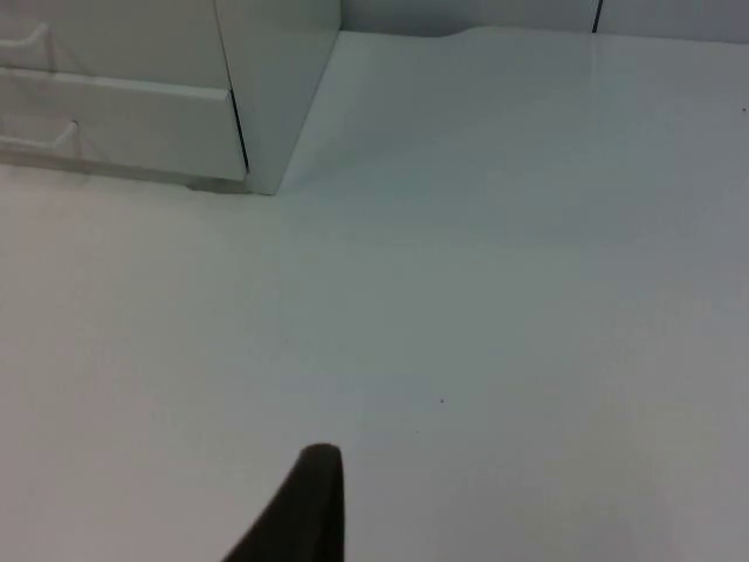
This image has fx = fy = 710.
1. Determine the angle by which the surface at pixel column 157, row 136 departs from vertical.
2 deg
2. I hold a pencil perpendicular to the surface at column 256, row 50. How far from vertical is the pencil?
89 deg
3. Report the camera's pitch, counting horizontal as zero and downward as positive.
48 deg
